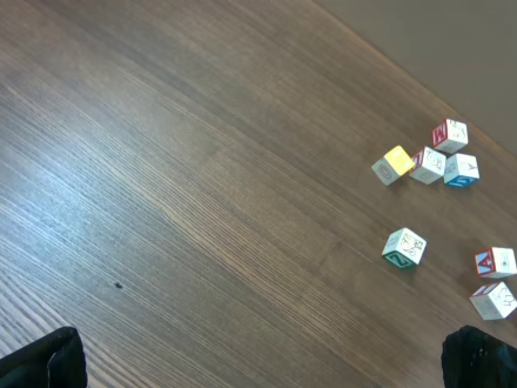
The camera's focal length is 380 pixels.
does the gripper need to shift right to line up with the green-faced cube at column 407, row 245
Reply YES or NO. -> YES
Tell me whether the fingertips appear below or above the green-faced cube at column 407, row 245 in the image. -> below
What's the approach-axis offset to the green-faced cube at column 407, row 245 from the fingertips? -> approx. 0.278 meters
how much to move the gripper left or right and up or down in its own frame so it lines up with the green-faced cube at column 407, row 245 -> 0.145 meters right; 0.137 meters down
